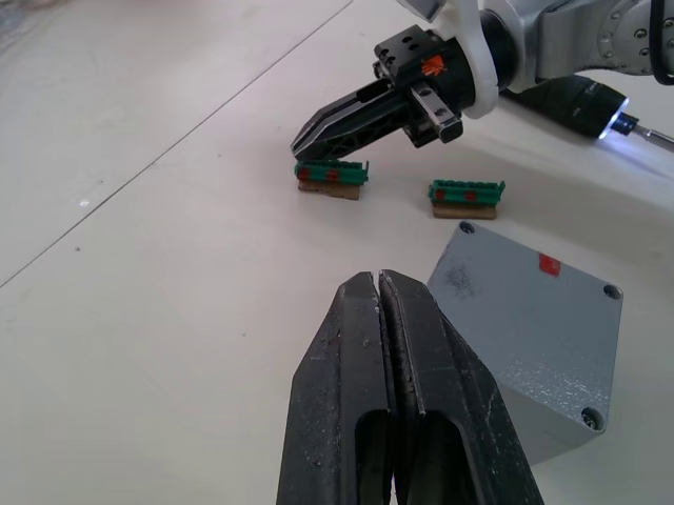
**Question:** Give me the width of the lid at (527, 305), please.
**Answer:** About 7.6 cm.

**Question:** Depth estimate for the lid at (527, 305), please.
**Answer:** About 17.1 cm.

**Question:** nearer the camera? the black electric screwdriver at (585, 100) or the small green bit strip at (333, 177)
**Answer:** The small green bit strip.

